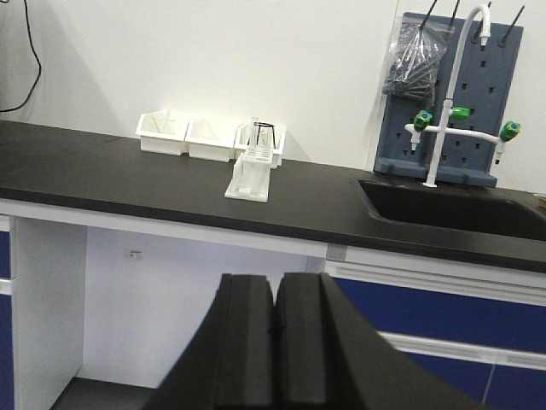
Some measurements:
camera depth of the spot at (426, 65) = 1.37 m.
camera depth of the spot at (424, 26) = 1.38 m.
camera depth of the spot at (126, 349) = 1.33 m.
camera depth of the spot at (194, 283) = 1.26 m.
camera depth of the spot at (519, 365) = 0.90 m.
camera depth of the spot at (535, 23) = 1.40 m.
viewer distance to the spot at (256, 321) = 0.09 m.
